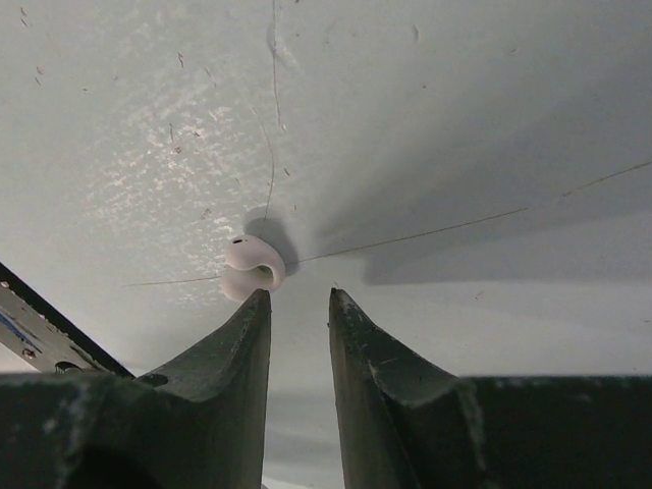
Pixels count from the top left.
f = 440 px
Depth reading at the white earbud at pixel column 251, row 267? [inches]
6.1 inches
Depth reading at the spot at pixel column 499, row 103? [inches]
3.8 inches
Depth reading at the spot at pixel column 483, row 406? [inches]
1.4 inches
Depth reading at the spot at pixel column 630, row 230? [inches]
4.2 inches
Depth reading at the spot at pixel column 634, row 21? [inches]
3.1 inches
